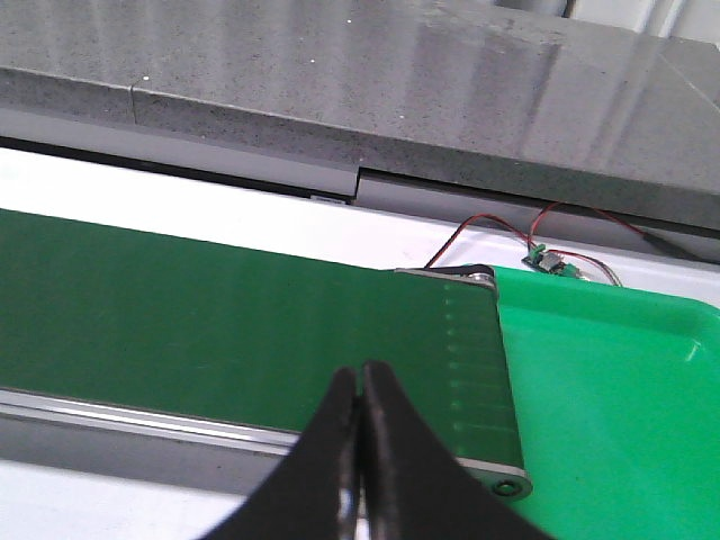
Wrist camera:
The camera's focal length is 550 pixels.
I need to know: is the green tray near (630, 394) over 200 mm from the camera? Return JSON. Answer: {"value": true}
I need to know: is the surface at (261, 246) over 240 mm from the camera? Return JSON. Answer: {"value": true}
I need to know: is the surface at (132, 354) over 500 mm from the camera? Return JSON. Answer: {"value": false}
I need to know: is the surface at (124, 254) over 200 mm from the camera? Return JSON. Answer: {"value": true}
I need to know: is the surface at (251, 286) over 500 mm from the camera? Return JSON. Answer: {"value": false}
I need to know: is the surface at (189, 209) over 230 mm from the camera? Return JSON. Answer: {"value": true}
